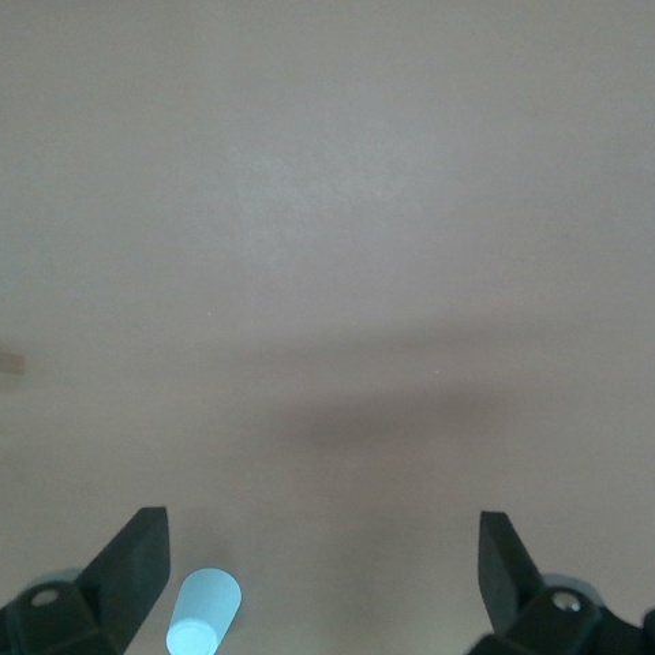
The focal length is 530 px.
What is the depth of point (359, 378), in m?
0.62
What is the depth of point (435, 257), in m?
0.60
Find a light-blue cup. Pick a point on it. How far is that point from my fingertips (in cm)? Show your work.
Where the fingertips would meet: at (328, 521), depth ≈ 16.4 cm
Light-blue cup: at (204, 612), depth ≈ 58.7 cm
Forward = object depth - fingertip depth = 58.7 - 16.4 = 42.3 cm
Right of the fingertips ≈ -16.8 cm
Down from the fingertips ≈ 25.7 cm
Total distance = sqrt(forward^2 + right^2 + down^2) = sqrt(42.3^2 + (-16.8)^2 + 25.7^2) = 52.3 cm
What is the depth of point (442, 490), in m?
0.64
